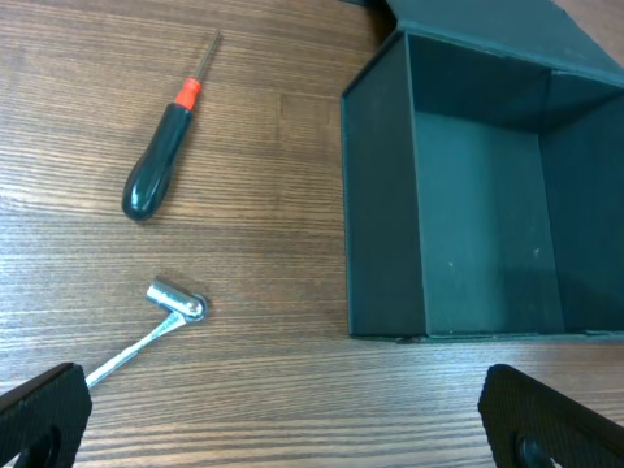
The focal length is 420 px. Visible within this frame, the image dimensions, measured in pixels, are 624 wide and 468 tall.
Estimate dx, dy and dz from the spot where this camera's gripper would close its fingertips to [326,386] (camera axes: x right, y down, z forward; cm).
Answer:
(1.6, 6.4, 17.5)

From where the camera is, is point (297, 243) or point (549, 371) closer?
point (297, 243)

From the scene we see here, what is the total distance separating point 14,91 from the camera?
0.235 meters

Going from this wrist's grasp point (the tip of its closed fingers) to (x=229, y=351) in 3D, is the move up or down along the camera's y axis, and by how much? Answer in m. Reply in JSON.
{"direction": "down", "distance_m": 0.037}

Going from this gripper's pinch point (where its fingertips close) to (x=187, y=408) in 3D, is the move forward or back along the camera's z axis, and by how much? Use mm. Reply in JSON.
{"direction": "forward", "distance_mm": 141}

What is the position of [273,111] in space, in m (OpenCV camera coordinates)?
(-0.027, -0.087, 0.297)

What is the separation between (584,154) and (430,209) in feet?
0.449

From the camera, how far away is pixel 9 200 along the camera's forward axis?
8.78 inches

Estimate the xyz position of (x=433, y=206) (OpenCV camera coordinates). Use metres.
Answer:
(0.093, -0.021, 0.329)

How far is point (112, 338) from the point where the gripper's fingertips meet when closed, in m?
0.172

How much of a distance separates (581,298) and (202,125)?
31.7 centimetres

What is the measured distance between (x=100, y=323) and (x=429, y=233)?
0.232m

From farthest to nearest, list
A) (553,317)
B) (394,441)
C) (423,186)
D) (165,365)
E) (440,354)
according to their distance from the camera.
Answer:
(553,317), (423,186), (440,354), (394,441), (165,365)

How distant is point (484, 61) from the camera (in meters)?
0.281

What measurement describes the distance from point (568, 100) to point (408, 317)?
0.754ft

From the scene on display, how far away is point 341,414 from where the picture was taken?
27.0cm

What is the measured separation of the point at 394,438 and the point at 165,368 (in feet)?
0.512

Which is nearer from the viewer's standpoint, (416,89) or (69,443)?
(69,443)

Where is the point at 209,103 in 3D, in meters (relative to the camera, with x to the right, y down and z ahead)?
(-0.069, -0.088, 0.280)

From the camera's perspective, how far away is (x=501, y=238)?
34.8 centimetres

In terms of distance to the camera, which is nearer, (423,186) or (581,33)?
(423,186)

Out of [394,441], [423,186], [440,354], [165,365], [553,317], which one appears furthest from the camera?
[553,317]

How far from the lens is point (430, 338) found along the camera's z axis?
0.704 ft

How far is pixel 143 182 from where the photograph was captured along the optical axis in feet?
0.769

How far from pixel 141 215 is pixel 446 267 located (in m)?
0.219

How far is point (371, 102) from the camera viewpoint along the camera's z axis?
28.2 cm

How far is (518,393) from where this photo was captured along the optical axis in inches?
3.32
